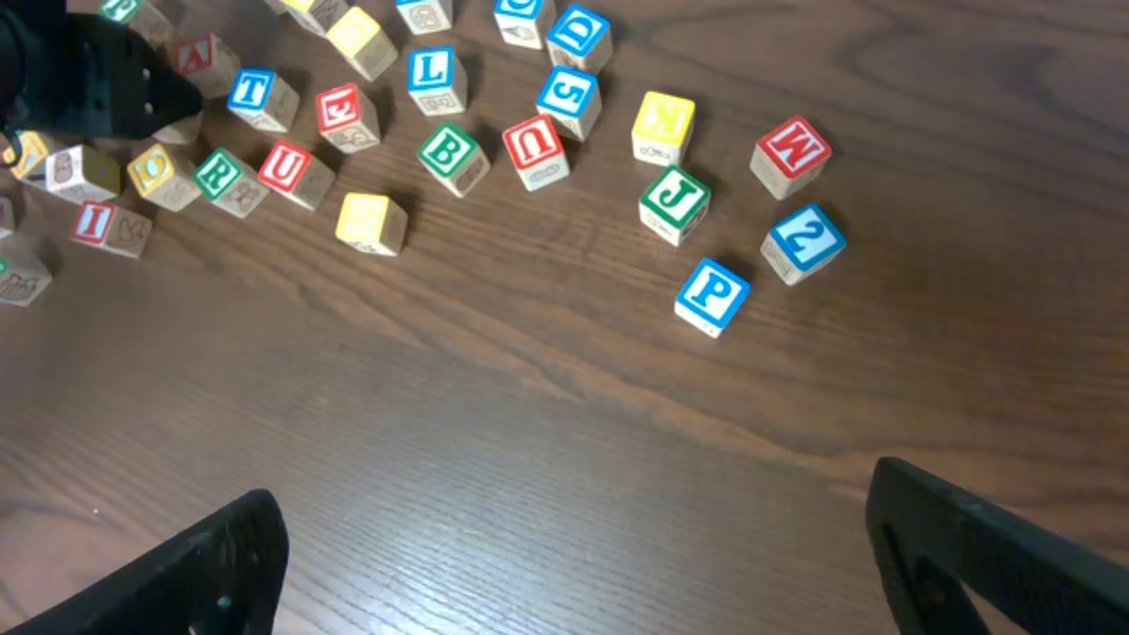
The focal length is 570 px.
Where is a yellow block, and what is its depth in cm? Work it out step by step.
Position in the image: (664, 122)
Opposite edges: (640, 113), (691, 125)
Apparent size = sqrt((691 - 640)^2 + (125 - 113)^2) = 52 px
Actual size ≈ 3.1 cm
Depth = focal length * actual size / apparent size = 570 * 3.1 / 52 = 34.0 cm
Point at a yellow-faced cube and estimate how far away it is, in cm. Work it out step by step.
Position in the image: (374, 219)
Opposite edges: (340, 220), (405, 228)
Apparent size = sqrt((405 - 340)^2 + (228 - 220)^2) = 65 px
Actual size ≈ 3.9 cm
Depth = focal length * actual size / apparent size = 570 * 3.9 / 65 = 34.2 cm
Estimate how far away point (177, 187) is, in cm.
39.9
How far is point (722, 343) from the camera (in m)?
0.332
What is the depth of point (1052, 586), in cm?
6.1
